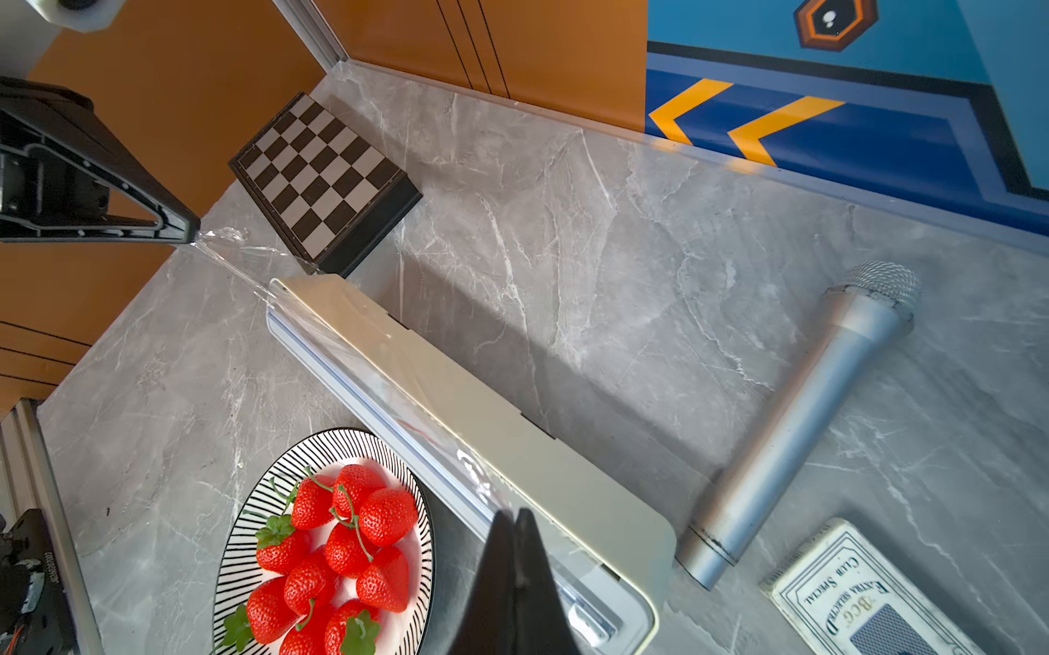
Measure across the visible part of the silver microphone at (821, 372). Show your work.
Actual size ≈ 23.3 cm
Opposite edges: (680, 563), (901, 266)
Apparent size = √((901 − 680)² + (563 − 266)²) = 370 px
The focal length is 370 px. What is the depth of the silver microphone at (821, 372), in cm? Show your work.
Distance from the camera = focal length × actual size / apparent size = 370 × 23.3 / 370 = 23.3 cm
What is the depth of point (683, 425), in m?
0.287
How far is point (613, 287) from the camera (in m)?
0.348
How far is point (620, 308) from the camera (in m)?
0.338
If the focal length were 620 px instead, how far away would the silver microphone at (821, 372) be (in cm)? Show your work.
Distance from the camera = focal length × actual size / apparent size = 620 × 23.3 / 370 = 39.0 cm
